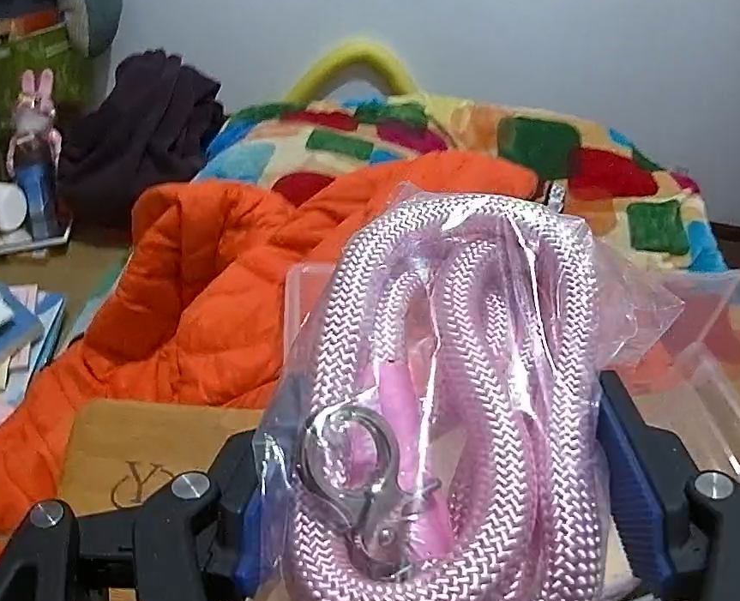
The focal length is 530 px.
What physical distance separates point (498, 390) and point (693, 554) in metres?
0.05

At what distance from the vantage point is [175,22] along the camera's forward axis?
1496mm

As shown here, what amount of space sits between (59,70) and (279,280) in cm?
147.5

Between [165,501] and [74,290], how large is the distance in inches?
31.46

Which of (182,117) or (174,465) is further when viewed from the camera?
(182,117)

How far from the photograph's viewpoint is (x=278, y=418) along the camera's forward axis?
106mm

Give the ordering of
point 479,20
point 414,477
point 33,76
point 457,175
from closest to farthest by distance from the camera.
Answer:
point 414,477 < point 457,175 < point 33,76 < point 479,20

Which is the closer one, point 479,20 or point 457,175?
point 457,175

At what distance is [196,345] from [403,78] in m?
1.52

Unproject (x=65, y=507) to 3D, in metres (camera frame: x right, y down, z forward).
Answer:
(-0.053, 0.036, 0.074)

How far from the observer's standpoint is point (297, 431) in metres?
0.10

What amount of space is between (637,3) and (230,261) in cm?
173.6

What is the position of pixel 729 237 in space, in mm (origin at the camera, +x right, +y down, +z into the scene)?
(1626, -262, 1986)

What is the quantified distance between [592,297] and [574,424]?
0.03 meters

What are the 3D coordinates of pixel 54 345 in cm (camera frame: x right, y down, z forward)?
(-43.7, 7.0, 63.0)

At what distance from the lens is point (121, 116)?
798 millimetres

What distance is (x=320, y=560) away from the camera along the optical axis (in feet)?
0.29

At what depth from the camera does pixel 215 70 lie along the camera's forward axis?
5.285ft

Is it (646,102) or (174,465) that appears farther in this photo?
(646,102)

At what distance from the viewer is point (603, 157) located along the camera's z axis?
838 mm

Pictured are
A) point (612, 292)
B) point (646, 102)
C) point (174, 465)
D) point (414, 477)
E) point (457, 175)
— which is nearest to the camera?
point (414, 477)

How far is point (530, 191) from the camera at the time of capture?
0.43 meters

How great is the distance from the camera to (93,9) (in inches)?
51.17
